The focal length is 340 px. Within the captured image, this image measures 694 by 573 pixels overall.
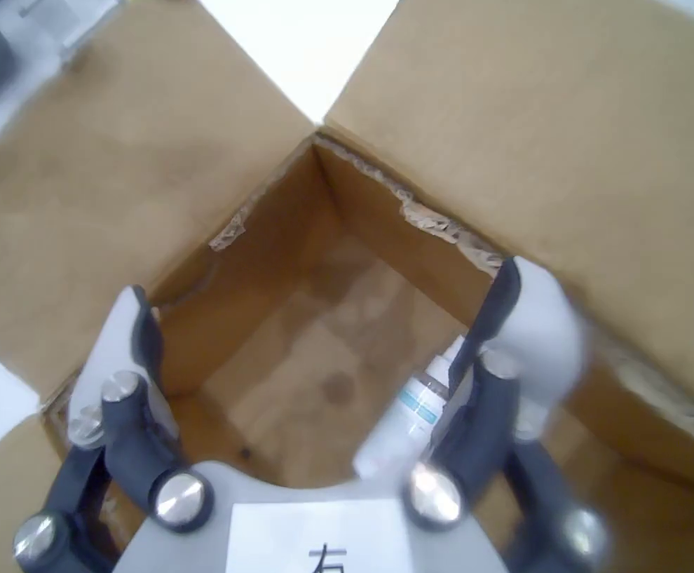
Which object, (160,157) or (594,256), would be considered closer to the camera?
(594,256)

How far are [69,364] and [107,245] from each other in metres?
0.072

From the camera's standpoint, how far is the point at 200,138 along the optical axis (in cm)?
17.7

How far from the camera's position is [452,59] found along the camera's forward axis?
0.161 metres

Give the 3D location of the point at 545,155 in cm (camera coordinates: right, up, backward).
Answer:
(8.6, 5.7, -14.9)

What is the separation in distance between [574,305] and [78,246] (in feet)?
0.814

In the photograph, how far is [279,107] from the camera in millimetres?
185

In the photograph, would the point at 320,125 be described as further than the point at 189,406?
No

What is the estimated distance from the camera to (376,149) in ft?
0.580

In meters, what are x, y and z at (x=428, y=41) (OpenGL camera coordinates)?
(0.041, 0.123, -0.164)

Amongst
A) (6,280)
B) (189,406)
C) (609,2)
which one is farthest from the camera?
(189,406)

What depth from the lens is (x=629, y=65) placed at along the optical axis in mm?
135

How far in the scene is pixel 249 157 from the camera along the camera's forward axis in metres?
0.185

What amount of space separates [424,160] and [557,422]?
0.243 metres

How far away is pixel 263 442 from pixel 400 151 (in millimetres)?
273

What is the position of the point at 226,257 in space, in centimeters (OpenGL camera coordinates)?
(-7.6, 1.8, -20.5)

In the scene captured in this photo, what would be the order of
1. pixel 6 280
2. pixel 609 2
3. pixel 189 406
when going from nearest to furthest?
pixel 609 2 → pixel 6 280 → pixel 189 406

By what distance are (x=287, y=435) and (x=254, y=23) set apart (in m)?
0.515

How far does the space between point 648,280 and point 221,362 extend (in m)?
0.315

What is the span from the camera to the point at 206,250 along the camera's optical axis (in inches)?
7.51

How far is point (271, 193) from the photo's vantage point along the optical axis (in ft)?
0.641

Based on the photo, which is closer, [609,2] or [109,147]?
[609,2]

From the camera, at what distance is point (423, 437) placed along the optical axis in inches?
10.28
